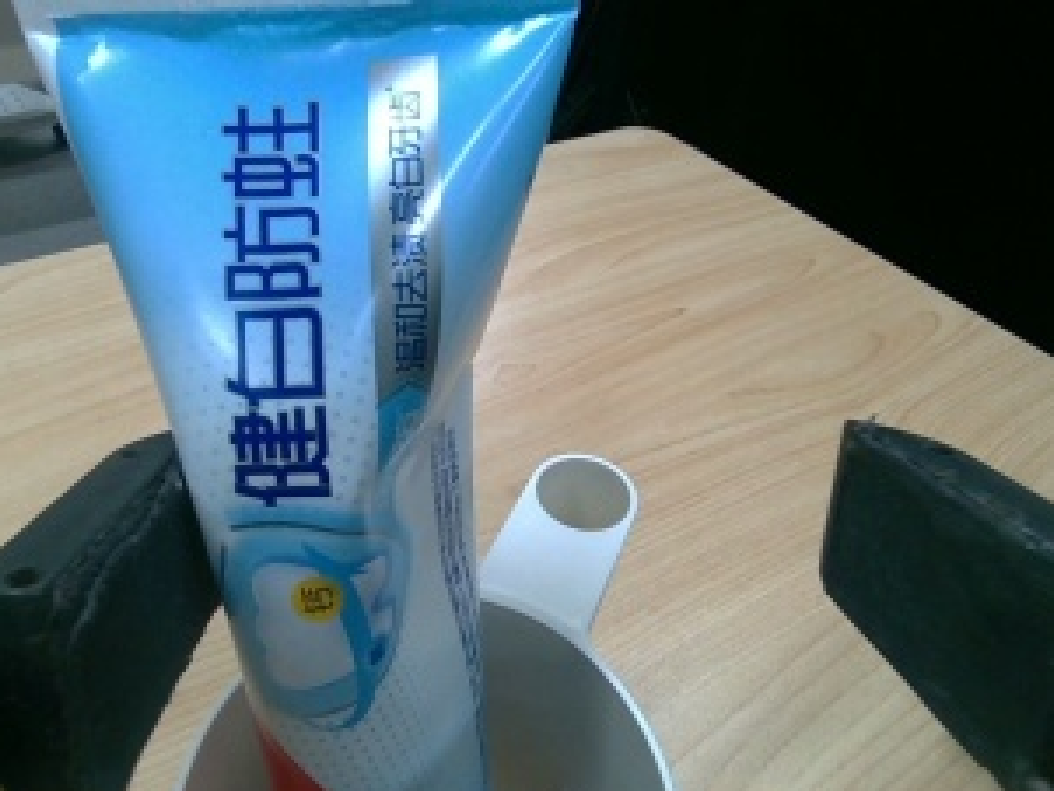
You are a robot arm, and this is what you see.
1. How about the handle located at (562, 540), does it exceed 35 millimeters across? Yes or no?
no
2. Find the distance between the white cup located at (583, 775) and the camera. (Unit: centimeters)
13.9 centimeters
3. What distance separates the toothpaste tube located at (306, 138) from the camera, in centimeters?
6.5 centimeters
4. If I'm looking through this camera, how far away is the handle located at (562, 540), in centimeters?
14.3 centimeters
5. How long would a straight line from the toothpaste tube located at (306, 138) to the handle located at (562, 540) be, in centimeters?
9.8 centimeters
